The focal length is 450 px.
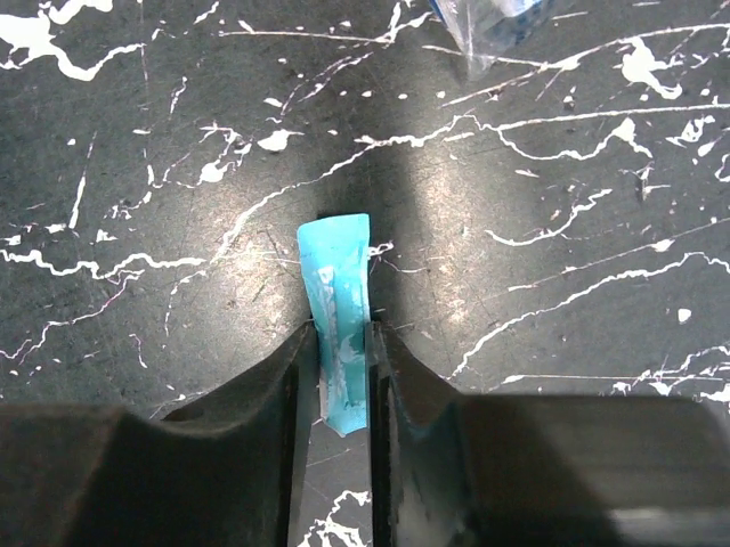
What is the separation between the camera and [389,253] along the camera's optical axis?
145 mm

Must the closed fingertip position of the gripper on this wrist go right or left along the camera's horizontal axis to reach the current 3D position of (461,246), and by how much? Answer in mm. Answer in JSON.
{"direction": "right", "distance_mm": 39}

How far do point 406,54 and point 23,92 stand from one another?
11.4 centimetres

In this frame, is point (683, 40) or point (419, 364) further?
point (683, 40)

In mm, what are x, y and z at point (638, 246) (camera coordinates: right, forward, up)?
(89, 145, 10)

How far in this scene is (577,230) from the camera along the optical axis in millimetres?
143

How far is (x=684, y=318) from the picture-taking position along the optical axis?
0.498ft

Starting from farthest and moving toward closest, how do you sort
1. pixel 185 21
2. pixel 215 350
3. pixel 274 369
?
pixel 215 350 → pixel 185 21 → pixel 274 369

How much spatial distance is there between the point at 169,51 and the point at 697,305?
0.186m

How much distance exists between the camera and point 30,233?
143 millimetres

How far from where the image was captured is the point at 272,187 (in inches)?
5.48

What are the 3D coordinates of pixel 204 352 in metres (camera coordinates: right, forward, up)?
(-0.056, 0.155, -0.026)

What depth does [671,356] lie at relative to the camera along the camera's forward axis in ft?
0.511

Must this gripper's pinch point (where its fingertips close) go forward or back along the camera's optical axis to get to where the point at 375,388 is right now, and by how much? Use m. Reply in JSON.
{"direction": "back", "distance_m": 0.058}

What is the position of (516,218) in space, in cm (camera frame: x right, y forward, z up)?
(4.8, 14.2, 1.9)

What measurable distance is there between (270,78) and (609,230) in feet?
0.378

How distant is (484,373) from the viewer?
0.516ft

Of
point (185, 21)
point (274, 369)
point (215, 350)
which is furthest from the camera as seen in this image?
point (215, 350)

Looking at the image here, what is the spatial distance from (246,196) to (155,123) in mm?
34

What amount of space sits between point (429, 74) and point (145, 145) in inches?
3.46

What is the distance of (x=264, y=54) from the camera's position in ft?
0.422

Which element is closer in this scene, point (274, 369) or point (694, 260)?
point (274, 369)

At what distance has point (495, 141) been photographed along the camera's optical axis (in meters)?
0.136

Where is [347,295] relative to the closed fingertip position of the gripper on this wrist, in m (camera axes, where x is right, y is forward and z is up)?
(0.002, -0.012, 0.011)

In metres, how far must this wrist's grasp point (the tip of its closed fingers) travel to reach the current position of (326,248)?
0.029

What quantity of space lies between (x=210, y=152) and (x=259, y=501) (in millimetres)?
107
